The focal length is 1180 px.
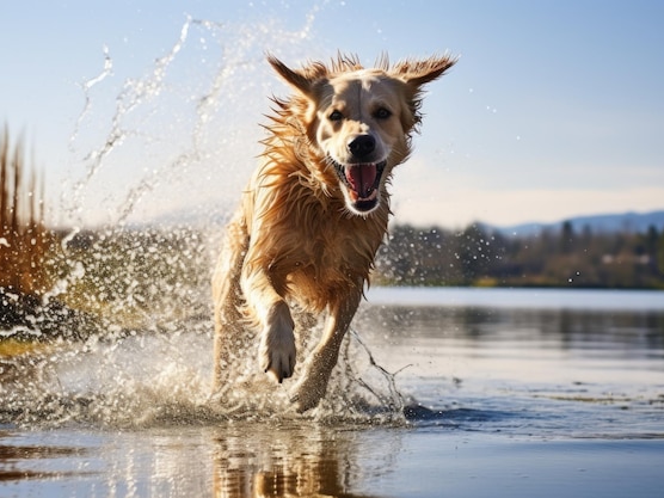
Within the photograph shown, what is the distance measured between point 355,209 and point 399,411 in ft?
4.78

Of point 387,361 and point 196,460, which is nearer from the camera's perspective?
point 196,460

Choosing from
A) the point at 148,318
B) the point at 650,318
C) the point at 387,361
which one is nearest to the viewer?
the point at 148,318

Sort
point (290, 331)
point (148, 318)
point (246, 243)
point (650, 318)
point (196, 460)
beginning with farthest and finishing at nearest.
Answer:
point (650, 318) → point (148, 318) → point (246, 243) → point (290, 331) → point (196, 460)

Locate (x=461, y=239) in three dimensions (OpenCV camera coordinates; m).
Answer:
(1.56, -0.11, 14.20)

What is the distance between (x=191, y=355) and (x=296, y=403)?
2.14 meters

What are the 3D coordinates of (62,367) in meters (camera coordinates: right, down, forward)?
(-2.22, 0.98, 9.70)

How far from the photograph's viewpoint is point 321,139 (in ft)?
23.0

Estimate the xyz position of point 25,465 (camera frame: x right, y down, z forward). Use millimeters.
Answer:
(-1344, 949, 5155)

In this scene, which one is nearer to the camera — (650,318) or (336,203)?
(336,203)

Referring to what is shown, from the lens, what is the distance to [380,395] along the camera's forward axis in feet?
26.0

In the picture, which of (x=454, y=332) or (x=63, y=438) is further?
(x=454, y=332)

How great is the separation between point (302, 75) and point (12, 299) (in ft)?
19.1

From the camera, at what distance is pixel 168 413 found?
6.93 meters

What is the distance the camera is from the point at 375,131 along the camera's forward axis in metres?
6.80

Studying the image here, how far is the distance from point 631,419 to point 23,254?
690cm

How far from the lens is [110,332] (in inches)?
372

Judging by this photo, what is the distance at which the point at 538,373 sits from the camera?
411 inches

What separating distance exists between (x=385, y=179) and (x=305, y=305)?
3.68 ft

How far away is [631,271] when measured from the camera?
6560 centimetres

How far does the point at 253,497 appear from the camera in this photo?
4469 millimetres

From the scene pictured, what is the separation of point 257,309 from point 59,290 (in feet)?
8.38

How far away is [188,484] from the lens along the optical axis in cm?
472
